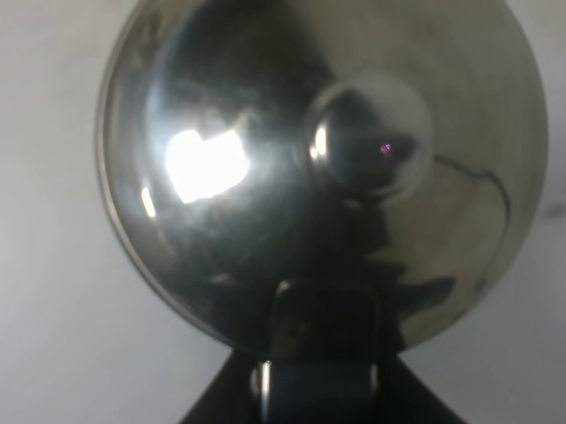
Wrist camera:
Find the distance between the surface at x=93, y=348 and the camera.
The surface at x=93, y=348 sits about 0.216 metres away.

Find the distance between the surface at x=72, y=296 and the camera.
The surface at x=72, y=296 sits about 0.214 metres away.

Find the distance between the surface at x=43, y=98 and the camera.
The surface at x=43, y=98 sits about 0.210 metres away.

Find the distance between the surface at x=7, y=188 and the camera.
The surface at x=7, y=188 sits about 0.209 metres away.

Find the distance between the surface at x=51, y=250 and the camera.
The surface at x=51, y=250 sits about 0.213 metres away.

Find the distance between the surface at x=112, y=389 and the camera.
The surface at x=112, y=389 sits about 0.218 metres away.

